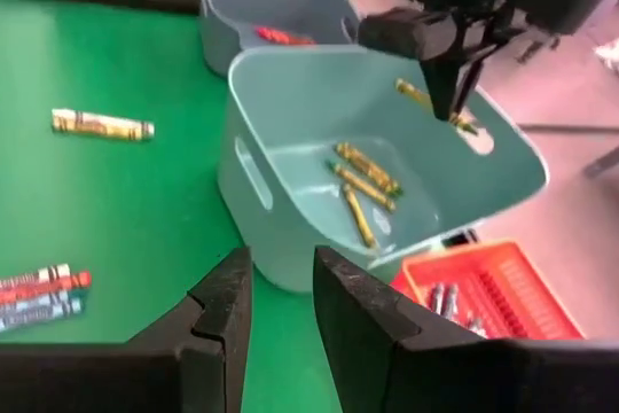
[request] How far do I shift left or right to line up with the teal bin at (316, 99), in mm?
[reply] 51 mm right
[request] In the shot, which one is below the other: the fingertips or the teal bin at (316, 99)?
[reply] the fingertips
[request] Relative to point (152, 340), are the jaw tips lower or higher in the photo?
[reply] higher
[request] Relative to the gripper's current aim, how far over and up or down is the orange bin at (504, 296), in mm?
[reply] 236 mm right, then 159 mm down
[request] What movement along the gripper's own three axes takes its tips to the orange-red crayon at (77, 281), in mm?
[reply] 139 mm left, then 92 mm down, then 136 mm forward
